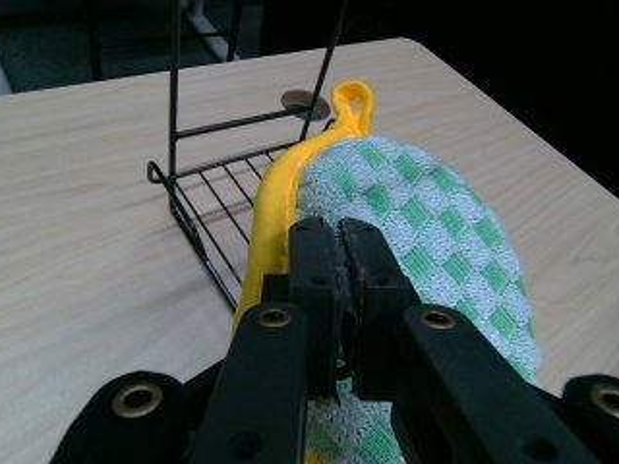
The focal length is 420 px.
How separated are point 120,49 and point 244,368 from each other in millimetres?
1687

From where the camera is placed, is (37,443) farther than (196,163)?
No

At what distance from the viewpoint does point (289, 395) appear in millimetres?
56

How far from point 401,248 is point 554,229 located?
322mm

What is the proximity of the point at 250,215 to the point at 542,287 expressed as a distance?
237 mm

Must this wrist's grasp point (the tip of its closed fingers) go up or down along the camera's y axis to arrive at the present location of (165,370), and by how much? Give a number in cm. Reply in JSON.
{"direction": "down", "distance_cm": 6.7}

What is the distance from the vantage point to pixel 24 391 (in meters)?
0.200

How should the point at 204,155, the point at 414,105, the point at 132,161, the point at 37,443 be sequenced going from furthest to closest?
the point at 414,105, the point at 204,155, the point at 132,161, the point at 37,443

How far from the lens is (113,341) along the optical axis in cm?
22.6

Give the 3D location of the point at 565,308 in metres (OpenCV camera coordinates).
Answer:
(0.198, 0.059, 0.330)

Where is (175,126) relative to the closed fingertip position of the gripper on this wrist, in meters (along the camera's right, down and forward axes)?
(-0.083, -0.068, 0.124)

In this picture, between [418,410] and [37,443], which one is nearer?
[418,410]

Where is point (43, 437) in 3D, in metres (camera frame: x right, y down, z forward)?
(-0.125, 0.096, 0.191)

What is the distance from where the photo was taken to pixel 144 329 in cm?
23.5

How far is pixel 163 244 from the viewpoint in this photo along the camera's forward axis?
272 millimetres

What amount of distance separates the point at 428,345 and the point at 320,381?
2.6 centimetres

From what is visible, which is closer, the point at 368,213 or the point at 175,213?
the point at 368,213

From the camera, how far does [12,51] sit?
1.321 meters

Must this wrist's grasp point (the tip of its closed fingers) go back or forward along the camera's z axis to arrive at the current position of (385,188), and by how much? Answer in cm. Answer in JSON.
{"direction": "forward", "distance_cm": 3.1}

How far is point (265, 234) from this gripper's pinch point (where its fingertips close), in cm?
2.2

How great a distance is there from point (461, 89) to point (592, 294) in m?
0.279

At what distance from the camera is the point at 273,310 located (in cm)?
7.4

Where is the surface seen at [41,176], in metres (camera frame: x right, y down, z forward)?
(-0.183, -0.038, 0.280)

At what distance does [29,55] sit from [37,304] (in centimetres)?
147.6

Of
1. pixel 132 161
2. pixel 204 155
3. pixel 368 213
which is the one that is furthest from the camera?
pixel 204 155

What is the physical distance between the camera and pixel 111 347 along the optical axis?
0.224 meters

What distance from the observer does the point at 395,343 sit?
0.079 metres
